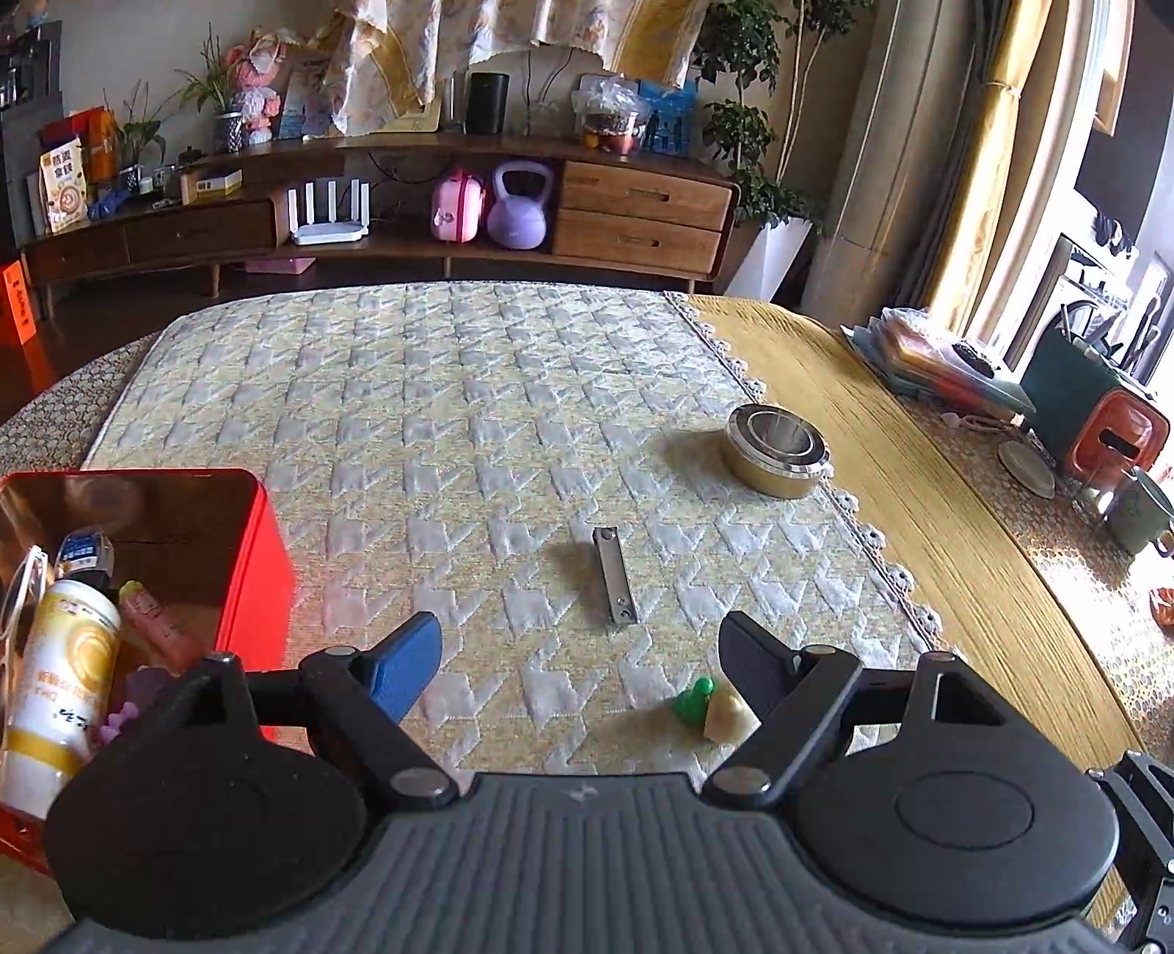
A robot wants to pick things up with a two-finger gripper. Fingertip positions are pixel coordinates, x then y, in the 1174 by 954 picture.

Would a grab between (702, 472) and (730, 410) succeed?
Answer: No

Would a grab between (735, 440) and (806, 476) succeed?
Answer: No

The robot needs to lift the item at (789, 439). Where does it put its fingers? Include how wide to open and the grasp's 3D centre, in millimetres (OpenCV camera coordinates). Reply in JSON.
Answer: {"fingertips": [[713, 430], [828, 487]], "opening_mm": 90, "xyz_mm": [131, -22, 366]}

